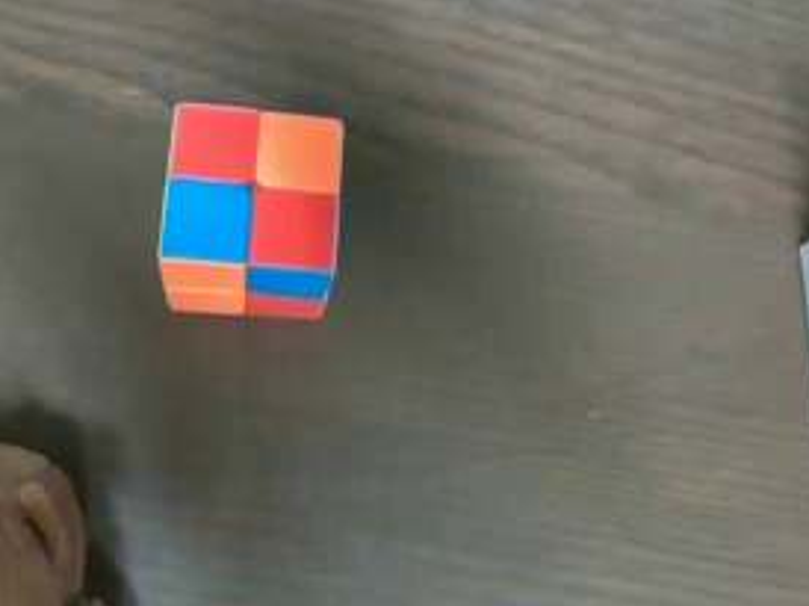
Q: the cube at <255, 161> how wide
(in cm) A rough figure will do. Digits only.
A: 5
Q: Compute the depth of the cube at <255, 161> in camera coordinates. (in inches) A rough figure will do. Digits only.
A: 11
